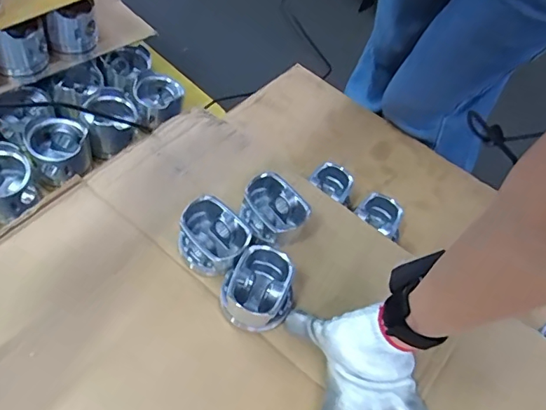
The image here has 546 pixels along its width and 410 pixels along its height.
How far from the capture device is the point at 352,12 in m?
1.74

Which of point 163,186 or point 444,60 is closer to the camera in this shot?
point 163,186

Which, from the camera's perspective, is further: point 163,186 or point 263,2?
point 263,2

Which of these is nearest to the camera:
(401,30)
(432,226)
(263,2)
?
(432,226)

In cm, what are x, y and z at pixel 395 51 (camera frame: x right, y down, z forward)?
(20.3, -25.4, 79.1)

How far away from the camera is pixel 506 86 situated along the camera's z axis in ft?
2.52

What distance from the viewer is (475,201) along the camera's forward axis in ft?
2.21

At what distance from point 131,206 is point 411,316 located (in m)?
0.33

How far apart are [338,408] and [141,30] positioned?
2.957ft

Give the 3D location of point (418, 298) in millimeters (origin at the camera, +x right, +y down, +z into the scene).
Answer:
(123, 79, 402)

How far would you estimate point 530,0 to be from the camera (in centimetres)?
52.5

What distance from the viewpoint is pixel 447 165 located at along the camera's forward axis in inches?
28.56

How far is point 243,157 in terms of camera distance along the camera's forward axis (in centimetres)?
61.2

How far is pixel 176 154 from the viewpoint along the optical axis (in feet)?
1.96

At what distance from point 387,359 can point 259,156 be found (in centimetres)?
30.2

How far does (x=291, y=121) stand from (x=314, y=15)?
115.1 centimetres

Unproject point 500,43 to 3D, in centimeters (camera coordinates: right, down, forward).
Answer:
(27.4, -19.4, 57.5)

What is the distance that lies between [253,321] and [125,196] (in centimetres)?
20.9

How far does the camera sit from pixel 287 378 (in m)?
0.47

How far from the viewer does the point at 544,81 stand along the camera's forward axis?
2.419 ft

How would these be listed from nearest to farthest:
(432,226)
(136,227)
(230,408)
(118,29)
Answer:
1. (230,408)
2. (136,227)
3. (432,226)
4. (118,29)

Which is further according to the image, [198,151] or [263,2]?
[263,2]

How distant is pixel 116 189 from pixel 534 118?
62.7 centimetres
